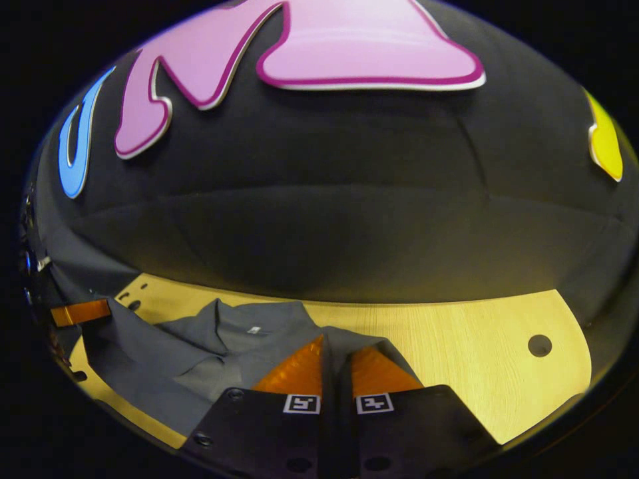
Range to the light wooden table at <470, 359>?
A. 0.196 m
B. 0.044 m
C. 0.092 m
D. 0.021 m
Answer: A. 0.196 m
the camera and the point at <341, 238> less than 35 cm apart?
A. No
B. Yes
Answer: B. Yes
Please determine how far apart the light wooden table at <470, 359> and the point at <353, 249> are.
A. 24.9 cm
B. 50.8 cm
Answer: A. 24.9 cm
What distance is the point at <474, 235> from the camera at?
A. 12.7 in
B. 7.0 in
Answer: B. 7.0 in
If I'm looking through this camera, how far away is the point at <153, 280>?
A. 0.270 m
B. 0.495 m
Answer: B. 0.495 m
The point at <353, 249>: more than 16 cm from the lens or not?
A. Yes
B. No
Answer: A. Yes
